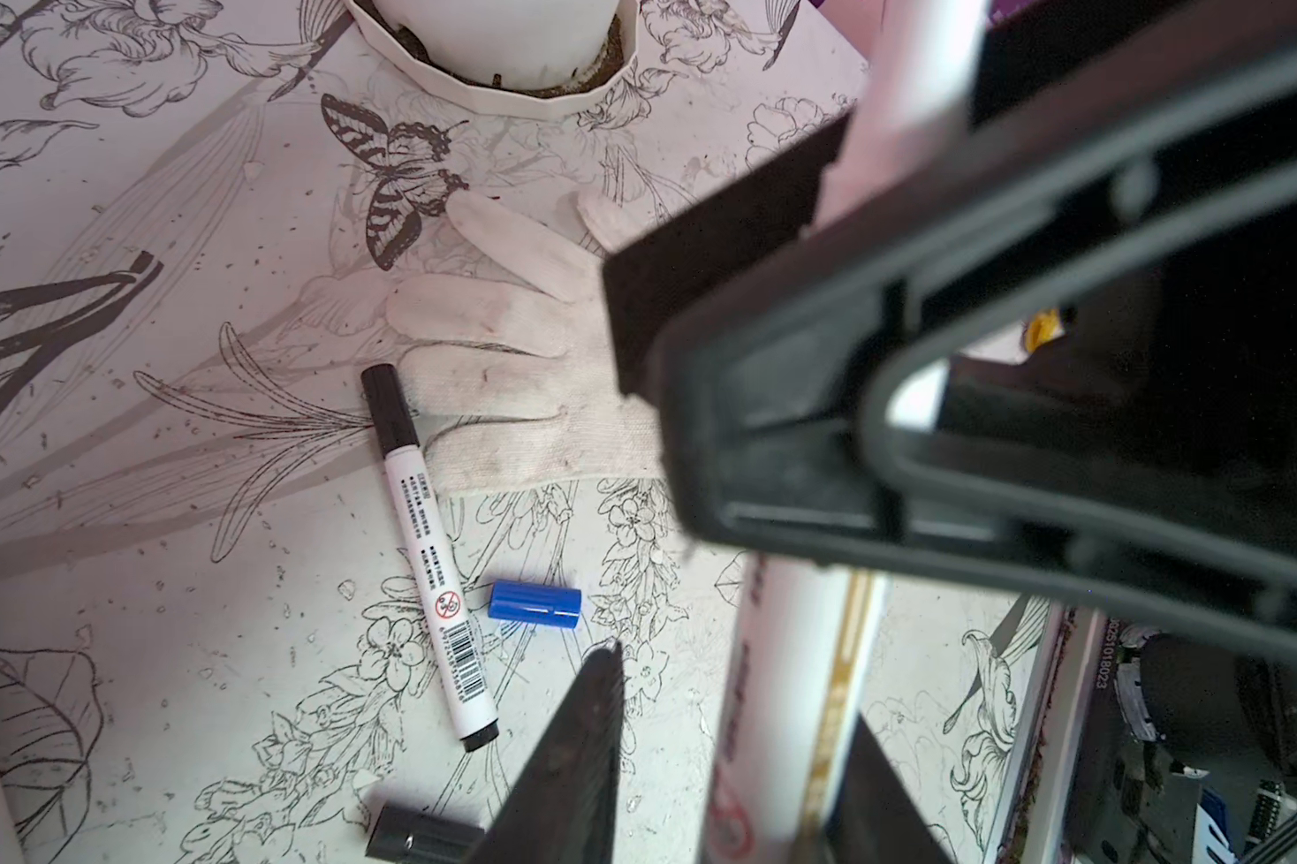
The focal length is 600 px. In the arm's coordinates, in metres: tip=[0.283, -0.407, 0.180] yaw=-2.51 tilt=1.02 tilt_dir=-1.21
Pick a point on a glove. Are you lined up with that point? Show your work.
Glove: at (576, 432)
Where the gripper would land, going straight down: (538, 687)
Gap right in the picture ≈ 0.002 m
Gap up in the picture ≈ 0.095 m
Picture right, in the arm's axes = (cos(yaw), sin(yaw)) = (cos(-2.51), sin(-2.51)) = (-0.807, -0.590)
Picture up, in the arm's axes = (-sin(yaw), cos(yaw)) = (0.590, -0.807)
Move = gap right * picture right + gap up * picture up = 0.002 * (-0.807, -0.590) + 0.095 * (0.590, -0.807) = (0.054, -0.078) m
New position = tip + move = (0.283, -0.407) + (0.054, -0.078) = (0.337, -0.485) m
Distance to move = sqrt(0.054^2 + (-0.078)^2) = 0.095 m
Lined up (within 0.02 m)? 0.095 >= 0.02, so no
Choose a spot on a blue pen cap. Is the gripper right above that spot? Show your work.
Blue pen cap: at (541, 605)
Where the gripper would land, going straight down: (538, 687)
Gap right in the picture ≈ -0.004 m
Gap up in the picture ≈ 0.027 m
Picture right, in the arm's axes = (cos(yaw), sin(yaw)) = (cos(-2.51), sin(-2.51)) = (-0.807, -0.590)
Picture up, in the arm's axes = (-sin(yaw), cos(yaw)) = (0.590, -0.807)
Move = gap right * picture right + gap up * picture up = -0.004 * (-0.807, -0.590) + 0.027 * (0.590, -0.807) = (0.019, -0.019) m
New position = tip + move = (0.283, -0.407) + (0.019, -0.019) = (0.302, -0.426) m
Distance to move = sqrt(0.019^2 + (-0.019)^2) = 0.027 m
Lined up (within 0.02 m)? 0.027 >= 0.02, so no
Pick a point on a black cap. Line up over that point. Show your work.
Black cap: at (382, 391)
Where the gripper would land, going straight down: (538, 687)
Gap right in the picture ≈ -0.076 m
Gap up in the picture ≈ 0.096 m
Picture right, in the arm's axes = (cos(yaw), sin(yaw)) = (cos(-2.51), sin(-2.51)) = (-0.807, -0.590)
Picture up, in the arm's axes = (-sin(yaw), cos(yaw)) = (0.590, -0.807)
Move = gap right * picture right + gap up * picture up = -0.076 * (-0.807, -0.590) + 0.096 * (0.590, -0.807) = (0.118, -0.033) m
New position = tip + move = (0.283, -0.407) + (0.118, -0.033) = (0.401, -0.440) m
Distance to move = sqrt(0.118^2 + (-0.033)^2) = 0.123 m
Lined up to begin with (within 0.02 m)? 0.123 >= 0.02, so no
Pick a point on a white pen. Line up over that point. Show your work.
White pen: at (405, 465)
Where the gripper would land, going straight down: (538, 687)
Gap right in the picture ≈ -0.062 m
Gap up in the picture ≈ 0.070 m
Picture right, in the arm's axes = (cos(yaw), sin(yaw)) = (cos(-2.51), sin(-2.51)) = (-0.807, -0.590)
Picture up, in the arm's axes = (-sin(yaw), cos(yaw)) = (0.590, -0.807)
Move = gap right * picture right + gap up * picture up = -0.062 * (-0.807, -0.590) + 0.070 * (0.590, -0.807) = (0.091, -0.020) m
New position = tip + move = (0.283, -0.407) + (0.091, -0.020) = (0.374, -0.427) m
Distance to move = sqrt(0.091^2 + (-0.020)^2) = 0.093 m
Lined up to begin with (within 0.02 m)? 0.093 >= 0.02, so no
